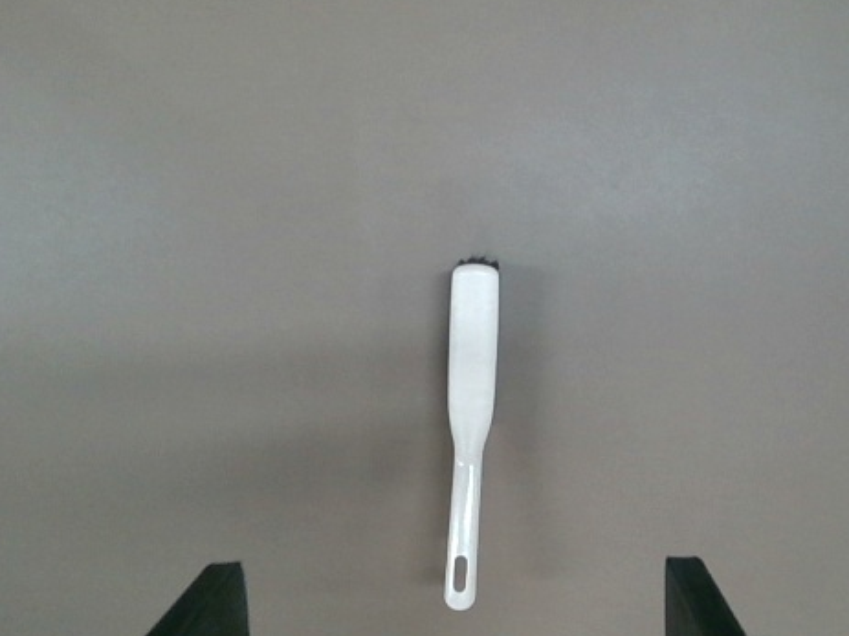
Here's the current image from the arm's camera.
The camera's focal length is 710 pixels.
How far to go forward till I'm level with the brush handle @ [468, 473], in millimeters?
~403 mm

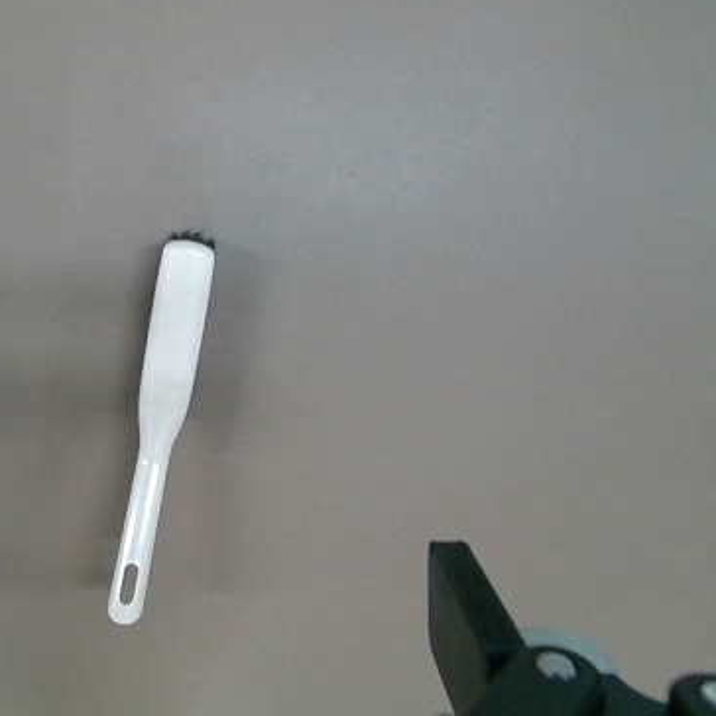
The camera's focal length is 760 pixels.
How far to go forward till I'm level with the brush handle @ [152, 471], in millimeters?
~378 mm

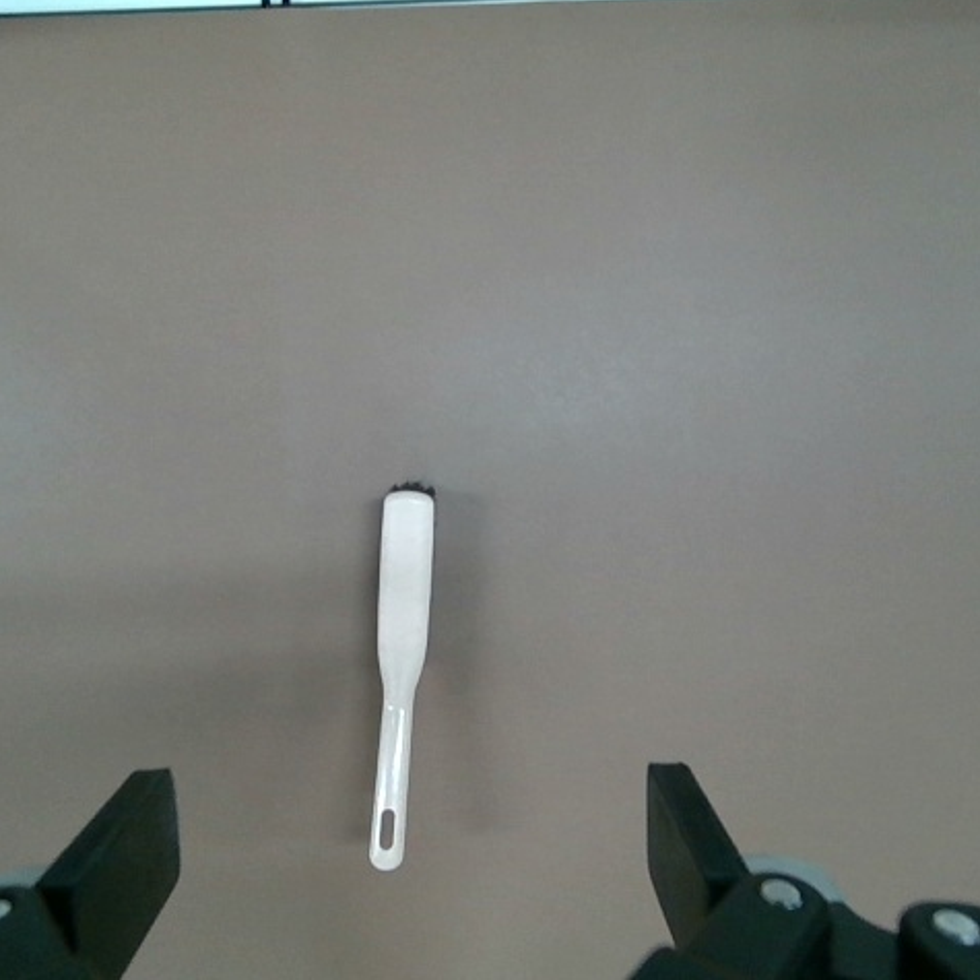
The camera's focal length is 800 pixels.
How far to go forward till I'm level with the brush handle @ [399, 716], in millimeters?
~416 mm

